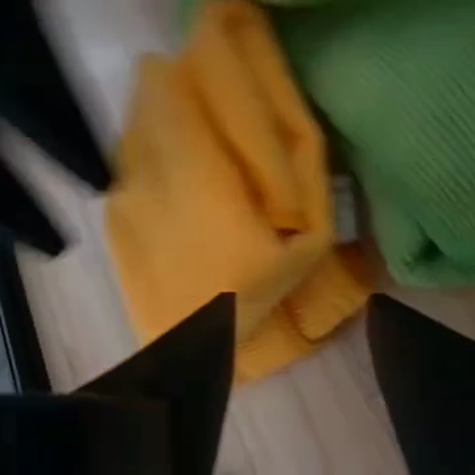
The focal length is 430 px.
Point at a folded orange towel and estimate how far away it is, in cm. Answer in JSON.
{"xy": [223, 210], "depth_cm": 12.8}
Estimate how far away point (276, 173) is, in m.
0.123
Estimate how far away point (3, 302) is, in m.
0.341
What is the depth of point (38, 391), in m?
0.315
